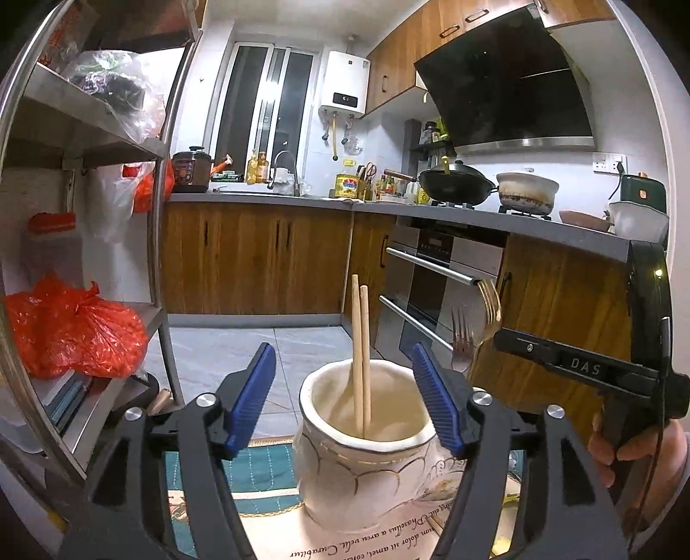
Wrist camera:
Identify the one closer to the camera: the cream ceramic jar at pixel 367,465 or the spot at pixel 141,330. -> The cream ceramic jar at pixel 367,465
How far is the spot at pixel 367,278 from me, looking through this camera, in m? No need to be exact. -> 1.36 m
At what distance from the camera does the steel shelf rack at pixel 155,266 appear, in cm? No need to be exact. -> 57 cm
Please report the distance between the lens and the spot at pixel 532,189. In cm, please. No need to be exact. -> 66 cm
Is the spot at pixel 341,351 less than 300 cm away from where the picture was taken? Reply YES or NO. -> YES
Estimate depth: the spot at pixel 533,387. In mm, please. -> 464 mm
